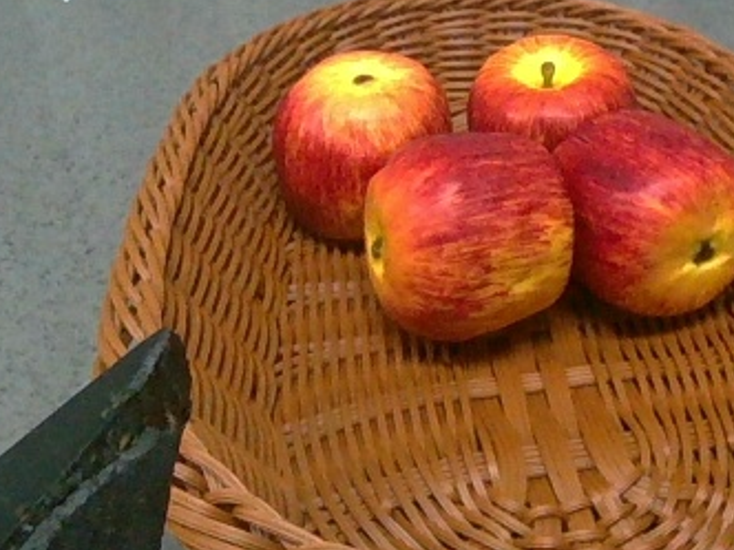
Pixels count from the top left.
L/R of the brown wicker basket at column 584, row 489 w.r.t. gripper = right
range to the brown wicker basket at column 584, row 489 (metres) = 0.250
up-down alignment to the brown wicker basket at column 584, row 489, tool frame (metres) = down 0.138
